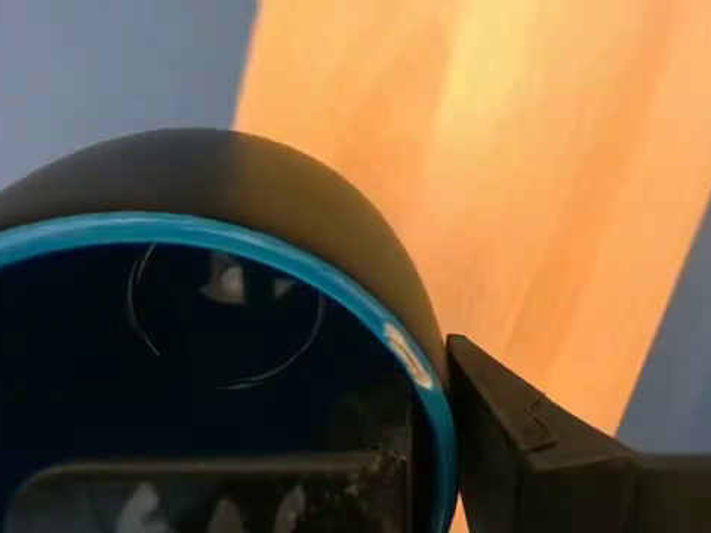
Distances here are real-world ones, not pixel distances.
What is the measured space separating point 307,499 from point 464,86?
0.580ft

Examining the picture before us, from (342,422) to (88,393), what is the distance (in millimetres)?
90

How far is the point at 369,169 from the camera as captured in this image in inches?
7.43

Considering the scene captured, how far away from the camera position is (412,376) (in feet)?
0.234

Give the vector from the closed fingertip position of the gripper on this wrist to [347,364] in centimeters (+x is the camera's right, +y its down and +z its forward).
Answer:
(-1.9, 0.8, 2.9)

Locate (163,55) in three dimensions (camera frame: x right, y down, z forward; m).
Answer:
(-0.084, -0.092, 0.215)

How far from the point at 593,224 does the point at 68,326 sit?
19.1 centimetres

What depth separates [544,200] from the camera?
19.4cm

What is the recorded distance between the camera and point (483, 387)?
76 millimetres

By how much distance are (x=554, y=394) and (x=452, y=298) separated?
69 millimetres

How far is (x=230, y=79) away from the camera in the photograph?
8.52 inches

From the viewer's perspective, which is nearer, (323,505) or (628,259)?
(323,505)

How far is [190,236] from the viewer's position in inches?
2.51

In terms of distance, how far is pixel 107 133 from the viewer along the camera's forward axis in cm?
22.2

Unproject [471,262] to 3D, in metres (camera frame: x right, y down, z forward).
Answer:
(0.049, -0.002, 0.199)

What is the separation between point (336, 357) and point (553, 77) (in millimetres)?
137

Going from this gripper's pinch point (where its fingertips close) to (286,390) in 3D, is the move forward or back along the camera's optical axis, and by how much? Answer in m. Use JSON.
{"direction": "forward", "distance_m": 0.036}

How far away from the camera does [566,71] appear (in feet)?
0.600

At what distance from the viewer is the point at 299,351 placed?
0.150 metres

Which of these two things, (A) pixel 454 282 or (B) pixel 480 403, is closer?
(B) pixel 480 403

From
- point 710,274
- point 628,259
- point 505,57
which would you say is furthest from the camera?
point 710,274

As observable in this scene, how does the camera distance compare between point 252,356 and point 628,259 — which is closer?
point 252,356

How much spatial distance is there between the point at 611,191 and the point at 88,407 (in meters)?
0.200

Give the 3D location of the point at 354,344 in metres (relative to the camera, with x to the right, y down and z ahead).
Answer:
(0.000, 0.022, 0.139)

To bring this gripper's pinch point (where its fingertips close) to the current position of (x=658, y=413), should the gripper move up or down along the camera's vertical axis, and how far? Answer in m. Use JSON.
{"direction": "down", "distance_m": 0.065}

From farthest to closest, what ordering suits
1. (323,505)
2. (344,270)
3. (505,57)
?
(505,57)
(344,270)
(323,505)

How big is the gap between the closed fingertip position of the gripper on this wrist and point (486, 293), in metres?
0.102
